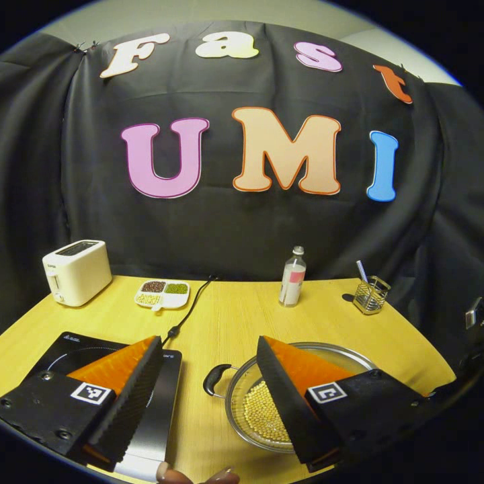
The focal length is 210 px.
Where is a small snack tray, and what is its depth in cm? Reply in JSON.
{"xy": [157, 288], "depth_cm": 60.3}
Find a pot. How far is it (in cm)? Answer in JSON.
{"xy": [247, 378], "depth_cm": 25.6}
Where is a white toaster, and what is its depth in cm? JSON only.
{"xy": [76, 264], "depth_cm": 50.0}
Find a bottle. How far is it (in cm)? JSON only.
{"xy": [294, 266], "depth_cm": 52.0}
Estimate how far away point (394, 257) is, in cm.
60.2
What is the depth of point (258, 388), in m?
0.261
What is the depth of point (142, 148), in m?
0.622
